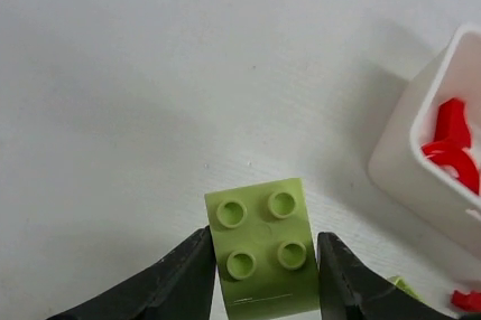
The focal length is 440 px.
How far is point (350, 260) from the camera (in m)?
0.113
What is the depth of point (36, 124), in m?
0.213
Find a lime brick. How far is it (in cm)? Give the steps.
Location: (264, 251)
Edges: (252, 186), (276, 317)
Size in the image = √((276 − 252)² + (317 − 186)²) = 133 px
Physical size ≈ 4.3 cm
Depth = focal length × physical size ÷ size in the image = 440 × 4.3 ÷ 133 = 14.2 cm
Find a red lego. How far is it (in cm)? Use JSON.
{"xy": [475, 301], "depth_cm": 26.8}
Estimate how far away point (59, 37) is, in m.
0.225
